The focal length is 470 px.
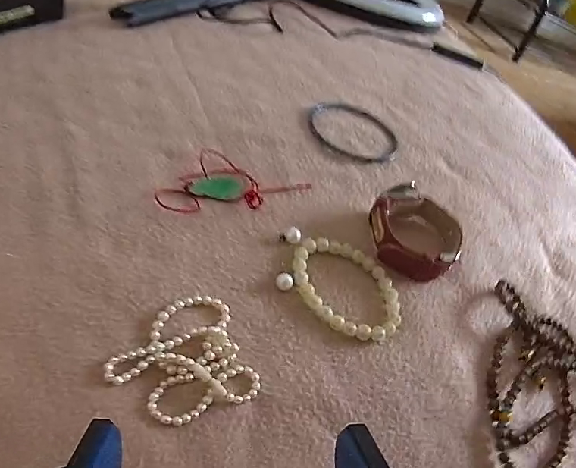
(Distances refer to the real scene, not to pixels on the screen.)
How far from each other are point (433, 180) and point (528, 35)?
1.66 meters

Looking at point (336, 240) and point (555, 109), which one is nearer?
point (336, 240)

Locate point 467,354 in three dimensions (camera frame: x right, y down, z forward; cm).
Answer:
(10.1, 6.3, 24.1)

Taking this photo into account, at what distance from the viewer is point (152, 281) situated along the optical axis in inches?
8.57

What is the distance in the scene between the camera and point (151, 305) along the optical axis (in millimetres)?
209

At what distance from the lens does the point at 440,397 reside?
21.8cm

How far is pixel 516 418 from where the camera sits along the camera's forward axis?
0.732ft

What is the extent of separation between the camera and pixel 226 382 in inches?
7.68

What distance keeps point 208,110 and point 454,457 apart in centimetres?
26.6

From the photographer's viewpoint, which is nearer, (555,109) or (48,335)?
(48,335)

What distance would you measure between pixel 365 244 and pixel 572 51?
274.5cm

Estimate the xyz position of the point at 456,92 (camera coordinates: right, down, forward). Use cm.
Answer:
(17.9, -15.3, 45.8)

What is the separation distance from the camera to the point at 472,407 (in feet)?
0.72

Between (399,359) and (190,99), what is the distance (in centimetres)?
22.6

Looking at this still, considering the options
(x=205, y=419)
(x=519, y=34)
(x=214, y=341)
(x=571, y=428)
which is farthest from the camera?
(x=519, y=34)

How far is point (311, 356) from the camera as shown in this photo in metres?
0.21

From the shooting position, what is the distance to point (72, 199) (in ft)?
0.79

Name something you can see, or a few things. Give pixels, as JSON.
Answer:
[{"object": "thin dark ring bangle", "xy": [353, 132]}, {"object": "red-brown bangle", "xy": [414, 238]}, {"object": "cream bead bracelet", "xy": [344, 290]}, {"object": "white pearl necklace", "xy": [185, 362]}]
